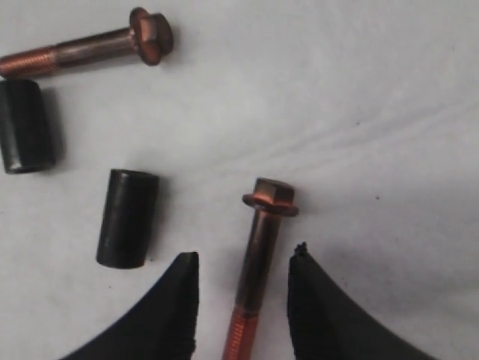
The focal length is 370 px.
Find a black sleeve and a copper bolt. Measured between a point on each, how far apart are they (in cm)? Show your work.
Black sleeve: pixel (128, 217), depth: about 13.2 cm
Copper bolt: pixel (258, 256), depth: about 12.9 cm
Offset in the image plane: about 4.8 cm
Depth offset = 13.2 - 12.9 = 0.3 cm
Total distance = sqrt(offset in the image plane^2 + depth offset^2) = sqrt(4.8^2 + 0.3^2) = 4.8 cm
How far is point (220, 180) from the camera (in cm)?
14.4
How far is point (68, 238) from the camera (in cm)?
15.3
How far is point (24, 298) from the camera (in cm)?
15.4
